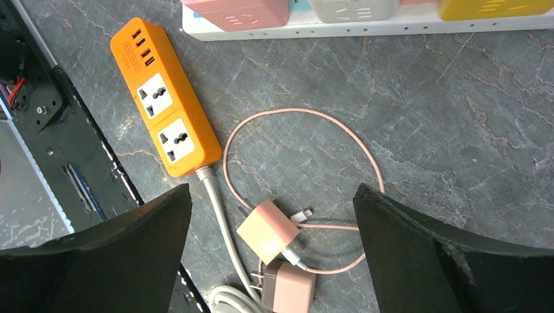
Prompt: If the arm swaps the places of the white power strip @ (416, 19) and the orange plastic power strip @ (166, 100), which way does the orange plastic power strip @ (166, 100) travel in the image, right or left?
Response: right

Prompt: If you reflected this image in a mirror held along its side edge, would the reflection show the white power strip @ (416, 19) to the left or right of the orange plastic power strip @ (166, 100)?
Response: left

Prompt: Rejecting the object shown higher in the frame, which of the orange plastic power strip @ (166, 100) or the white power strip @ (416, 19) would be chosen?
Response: the orange plastic power strip

